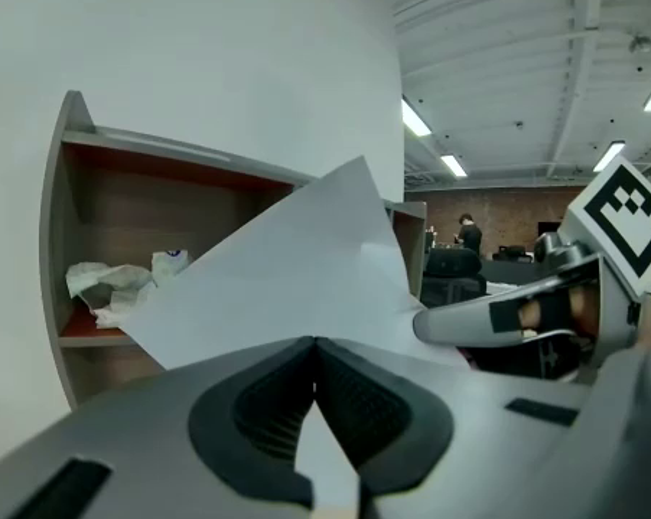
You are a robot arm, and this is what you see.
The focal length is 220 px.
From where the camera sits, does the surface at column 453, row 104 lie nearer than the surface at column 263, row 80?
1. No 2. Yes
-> 1
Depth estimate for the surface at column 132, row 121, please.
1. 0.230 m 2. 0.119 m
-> 1
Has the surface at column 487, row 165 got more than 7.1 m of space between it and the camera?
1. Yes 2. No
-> 2
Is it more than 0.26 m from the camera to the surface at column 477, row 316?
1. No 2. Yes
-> 1
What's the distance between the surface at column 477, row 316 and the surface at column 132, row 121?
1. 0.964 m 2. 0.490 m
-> 2
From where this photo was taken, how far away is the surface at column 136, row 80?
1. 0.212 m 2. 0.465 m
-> 1
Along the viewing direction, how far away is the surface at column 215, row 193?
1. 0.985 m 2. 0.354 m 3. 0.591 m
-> 2
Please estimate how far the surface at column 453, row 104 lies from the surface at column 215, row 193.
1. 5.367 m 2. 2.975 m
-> 2
